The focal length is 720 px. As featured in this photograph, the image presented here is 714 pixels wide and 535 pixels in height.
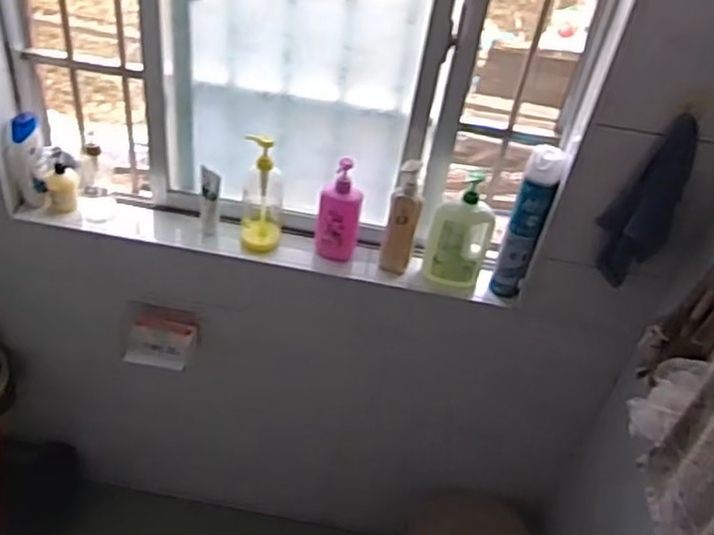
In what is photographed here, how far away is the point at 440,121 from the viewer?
1446 millimetres

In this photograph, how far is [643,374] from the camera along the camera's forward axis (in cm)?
132.5

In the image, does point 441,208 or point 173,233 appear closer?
point 441,208

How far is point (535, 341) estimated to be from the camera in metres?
1.633

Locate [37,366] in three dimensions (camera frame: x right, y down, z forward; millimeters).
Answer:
(-859, 266, 1892)

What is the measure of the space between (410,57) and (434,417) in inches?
36.45

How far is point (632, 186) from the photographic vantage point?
4.294 ft

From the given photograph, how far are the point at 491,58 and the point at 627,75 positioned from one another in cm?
134.1

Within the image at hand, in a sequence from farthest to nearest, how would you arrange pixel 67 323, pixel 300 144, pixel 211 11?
pixel 67 323 → pixel 300 144 → pixel 211 11

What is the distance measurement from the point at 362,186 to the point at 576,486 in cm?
84.7

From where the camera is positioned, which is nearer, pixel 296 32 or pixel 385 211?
pixel 296 32

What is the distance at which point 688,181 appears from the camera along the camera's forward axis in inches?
50.34

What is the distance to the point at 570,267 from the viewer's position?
57.33 inches

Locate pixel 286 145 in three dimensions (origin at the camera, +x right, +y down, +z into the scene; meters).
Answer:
(-0.153, -0.264, 1.544)

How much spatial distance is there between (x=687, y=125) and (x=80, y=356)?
5.029 ft

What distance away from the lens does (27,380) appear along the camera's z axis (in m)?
1.894

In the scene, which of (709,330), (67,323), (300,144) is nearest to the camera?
(709,330)

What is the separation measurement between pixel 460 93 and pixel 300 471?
1142 millimetres

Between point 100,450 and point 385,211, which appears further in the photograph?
point 100,450

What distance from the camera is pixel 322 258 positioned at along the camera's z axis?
1.604 metres

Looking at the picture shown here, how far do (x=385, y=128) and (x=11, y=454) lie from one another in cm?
138.5

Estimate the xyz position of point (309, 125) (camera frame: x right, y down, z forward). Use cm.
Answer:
(-10.2, -30.1, 151.6)

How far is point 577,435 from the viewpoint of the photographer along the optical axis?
166.7cm
